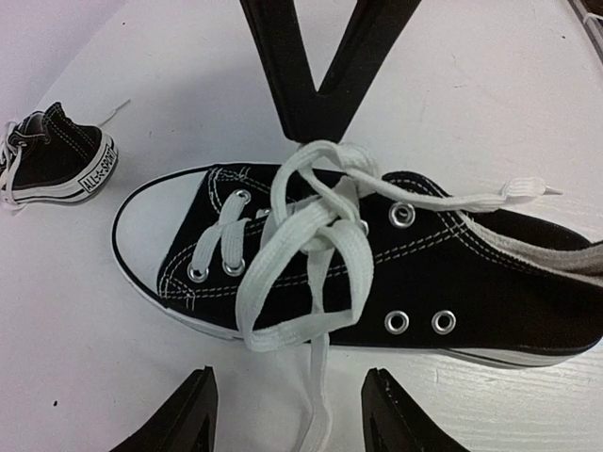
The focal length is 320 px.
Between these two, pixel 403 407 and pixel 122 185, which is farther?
pixel 122 185

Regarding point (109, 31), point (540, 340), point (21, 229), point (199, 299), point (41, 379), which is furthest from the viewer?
point (109, 31)

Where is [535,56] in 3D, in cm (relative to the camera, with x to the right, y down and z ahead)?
(19.8, -13.3, 18.6)

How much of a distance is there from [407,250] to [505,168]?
0.103m

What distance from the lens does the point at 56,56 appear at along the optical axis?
1.344 ft

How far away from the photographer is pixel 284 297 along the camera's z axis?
12.0cm

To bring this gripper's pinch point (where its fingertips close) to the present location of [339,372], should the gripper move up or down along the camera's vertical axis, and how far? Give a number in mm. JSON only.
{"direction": "down", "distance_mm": 18}

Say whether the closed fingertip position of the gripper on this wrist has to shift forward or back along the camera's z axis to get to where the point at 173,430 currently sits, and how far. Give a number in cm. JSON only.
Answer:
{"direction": "back", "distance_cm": 3.4}

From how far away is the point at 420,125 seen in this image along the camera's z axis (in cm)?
18.3

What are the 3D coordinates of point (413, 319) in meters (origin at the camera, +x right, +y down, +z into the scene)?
(0.043, 0.036, 0.107)

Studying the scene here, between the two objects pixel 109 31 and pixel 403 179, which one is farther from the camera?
pixel 109 31

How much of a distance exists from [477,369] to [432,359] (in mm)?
23

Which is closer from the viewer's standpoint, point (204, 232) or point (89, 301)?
point (204, 232)

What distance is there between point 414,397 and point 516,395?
51 millimetres

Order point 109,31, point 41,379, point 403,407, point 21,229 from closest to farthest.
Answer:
point 403,407
point 41,379
point 21,229
point 109,31

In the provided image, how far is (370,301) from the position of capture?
11.3 centimetres

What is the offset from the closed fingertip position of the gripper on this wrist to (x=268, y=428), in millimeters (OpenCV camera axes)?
(-12, 47, 37)

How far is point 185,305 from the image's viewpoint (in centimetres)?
13.3

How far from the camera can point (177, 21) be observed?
33.8 centimetres

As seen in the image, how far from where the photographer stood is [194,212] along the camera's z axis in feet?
0.478

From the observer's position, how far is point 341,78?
8.6cm

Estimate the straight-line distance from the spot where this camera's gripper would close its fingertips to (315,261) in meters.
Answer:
0.042

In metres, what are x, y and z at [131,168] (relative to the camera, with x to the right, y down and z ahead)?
(-0.128, -0.041, 0.230)

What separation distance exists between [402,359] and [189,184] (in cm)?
13.4

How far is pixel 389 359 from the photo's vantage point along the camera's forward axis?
13.3 cm

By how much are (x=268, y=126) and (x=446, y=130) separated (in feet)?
0.381

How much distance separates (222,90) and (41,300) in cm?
22.7
